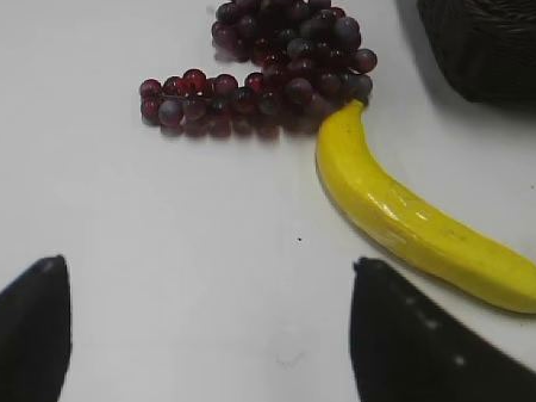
### how far r the fingers from the yellow banana
(A) 275 millimeters
(B) 180 millimeters
A

